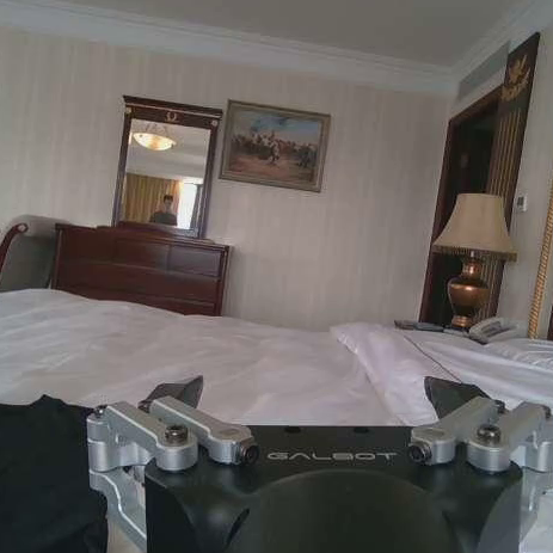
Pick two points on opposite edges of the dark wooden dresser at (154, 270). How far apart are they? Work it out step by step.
True size ~ 114.9 cm
Opposite edges: (56, 254), (225, 282)
Apparent size = sqrt((225 - 56)**2 + (282 - 254)**2) = 171 px
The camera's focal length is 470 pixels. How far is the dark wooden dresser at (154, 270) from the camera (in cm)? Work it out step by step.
Distance from the camera = focal length * true size / apparent size = 470 * 114.9 / 171 = 315.8 cm
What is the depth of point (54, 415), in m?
0.636
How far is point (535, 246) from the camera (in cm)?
231.8
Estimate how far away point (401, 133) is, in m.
3.737
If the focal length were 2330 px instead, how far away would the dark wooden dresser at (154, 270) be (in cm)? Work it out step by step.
Distance from the camera = focal length * true size / apparent size = 2330 * 114.9 / 171 = 1565.6 cm
